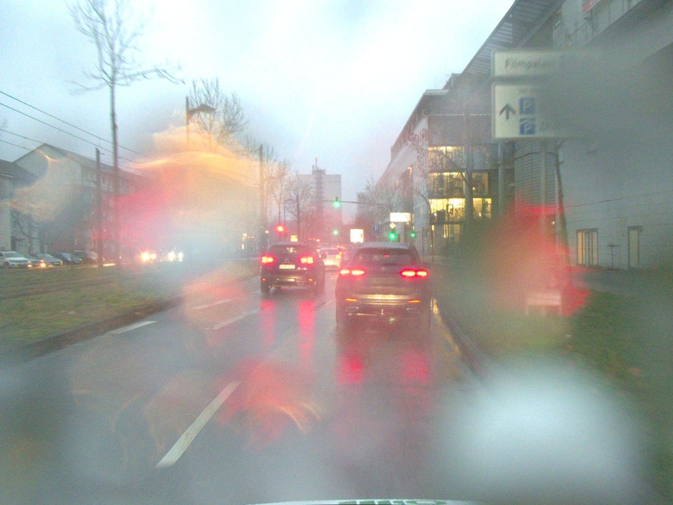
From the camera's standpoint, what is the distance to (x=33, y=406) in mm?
6756

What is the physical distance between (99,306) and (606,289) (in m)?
13.0

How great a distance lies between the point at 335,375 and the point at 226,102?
1977 centimetres

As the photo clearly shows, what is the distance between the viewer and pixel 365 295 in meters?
12.3

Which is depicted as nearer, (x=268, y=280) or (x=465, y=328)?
(x=465, y=328)

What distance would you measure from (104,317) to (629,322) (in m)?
9.59

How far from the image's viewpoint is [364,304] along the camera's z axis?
12.3 m

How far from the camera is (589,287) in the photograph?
63.9 ft

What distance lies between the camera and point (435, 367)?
12104mm

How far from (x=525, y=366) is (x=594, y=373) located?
85 cm

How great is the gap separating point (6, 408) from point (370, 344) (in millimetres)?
6844

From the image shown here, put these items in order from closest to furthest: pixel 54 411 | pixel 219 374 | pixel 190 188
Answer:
pixel 54 411 < pixel 219 374 < pixel 190 188

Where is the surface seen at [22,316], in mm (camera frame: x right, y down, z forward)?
(-5908, 1148, 12970)

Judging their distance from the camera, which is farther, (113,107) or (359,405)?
(113,107)

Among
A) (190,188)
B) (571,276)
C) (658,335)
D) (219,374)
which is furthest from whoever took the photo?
(190,188)

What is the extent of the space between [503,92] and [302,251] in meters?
10.3

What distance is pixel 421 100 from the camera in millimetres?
12294

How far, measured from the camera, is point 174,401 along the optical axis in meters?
6.79

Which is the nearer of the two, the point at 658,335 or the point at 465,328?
the point at 658,335

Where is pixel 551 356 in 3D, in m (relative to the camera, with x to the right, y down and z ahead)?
(2.58, 1.19, 8.10)

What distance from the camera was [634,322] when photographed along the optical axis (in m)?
11.4

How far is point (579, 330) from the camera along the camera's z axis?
34.1 feet

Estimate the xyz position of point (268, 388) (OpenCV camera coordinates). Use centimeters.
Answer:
(-74, 141, 745)
